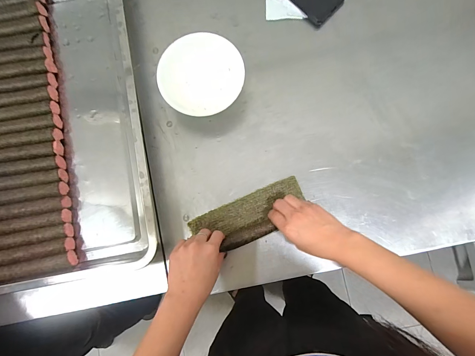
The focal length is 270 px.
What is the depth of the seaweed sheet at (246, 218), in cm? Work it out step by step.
Opposite edges: (192, 234), (299, 186)
Actual size ≈ 20.0 cm
Size in pixels = √((299 - 192)² + (234 - 186)²) = 117 px
Depth = focal length · actual size / size in pixels = 270 · 20.0 / 117 = 46.2 cm
